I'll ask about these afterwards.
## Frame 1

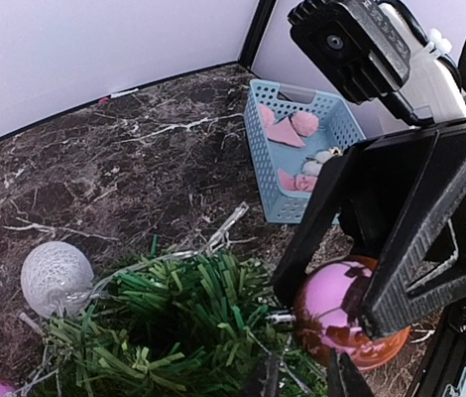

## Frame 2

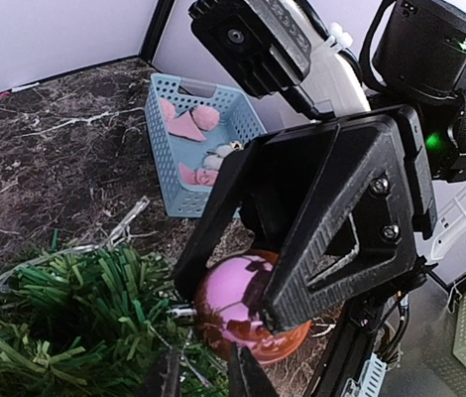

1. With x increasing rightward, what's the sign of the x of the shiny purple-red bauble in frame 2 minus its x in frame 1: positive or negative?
negative
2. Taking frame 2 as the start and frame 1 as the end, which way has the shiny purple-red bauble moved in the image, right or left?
right
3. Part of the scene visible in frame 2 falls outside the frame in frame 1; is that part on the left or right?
right
